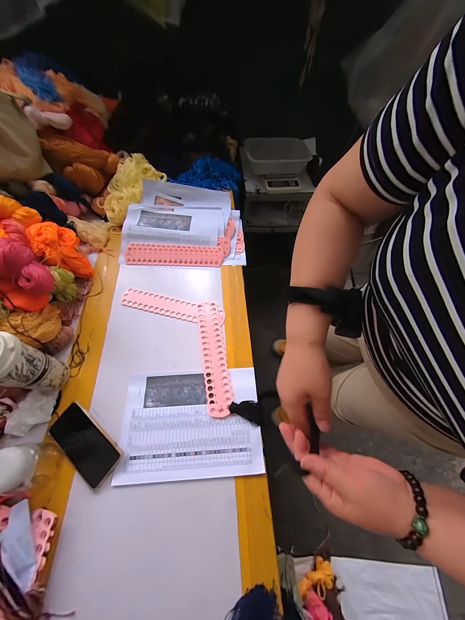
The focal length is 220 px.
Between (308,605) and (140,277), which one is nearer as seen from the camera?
(140,277)

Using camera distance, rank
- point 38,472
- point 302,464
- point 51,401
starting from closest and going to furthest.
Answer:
1. point 302,464
2. point 38,472
3. point 51,401

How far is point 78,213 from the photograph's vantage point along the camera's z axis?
76.5cm

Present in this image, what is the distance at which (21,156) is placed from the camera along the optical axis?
618 millimetres

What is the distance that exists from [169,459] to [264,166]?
1.11m

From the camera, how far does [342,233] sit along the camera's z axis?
27.8cm

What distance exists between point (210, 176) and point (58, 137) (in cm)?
51.9

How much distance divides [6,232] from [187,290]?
441mm

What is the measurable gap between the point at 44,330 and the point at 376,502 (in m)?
0.66

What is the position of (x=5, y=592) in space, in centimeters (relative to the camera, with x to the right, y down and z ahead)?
(-32.8, 40.8, 31.8)

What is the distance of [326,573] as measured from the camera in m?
0.84

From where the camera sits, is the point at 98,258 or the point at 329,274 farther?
the point at 98,258

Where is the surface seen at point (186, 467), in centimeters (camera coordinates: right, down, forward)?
(-9.2, 31.4, 43.9)

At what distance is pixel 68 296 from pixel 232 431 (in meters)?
0.55

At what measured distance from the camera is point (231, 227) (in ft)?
2.45

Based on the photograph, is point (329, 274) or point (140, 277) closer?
point (329, 274)

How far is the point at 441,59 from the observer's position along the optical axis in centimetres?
17.1

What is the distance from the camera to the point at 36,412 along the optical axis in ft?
1.55

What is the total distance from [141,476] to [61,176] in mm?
884

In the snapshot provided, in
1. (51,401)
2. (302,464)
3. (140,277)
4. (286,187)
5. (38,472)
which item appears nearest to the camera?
(302,464)

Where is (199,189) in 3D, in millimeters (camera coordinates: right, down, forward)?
(-118, -426, 781)

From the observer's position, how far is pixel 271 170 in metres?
0.99

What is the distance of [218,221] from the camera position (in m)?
0.74
